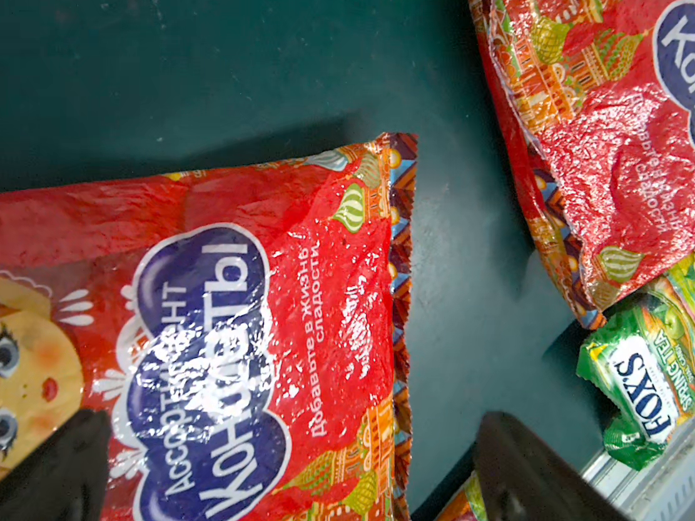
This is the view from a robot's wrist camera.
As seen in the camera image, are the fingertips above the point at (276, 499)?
yes
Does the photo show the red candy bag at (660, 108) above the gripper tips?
yes
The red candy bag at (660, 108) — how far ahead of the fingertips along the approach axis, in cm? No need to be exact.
16 centimeters
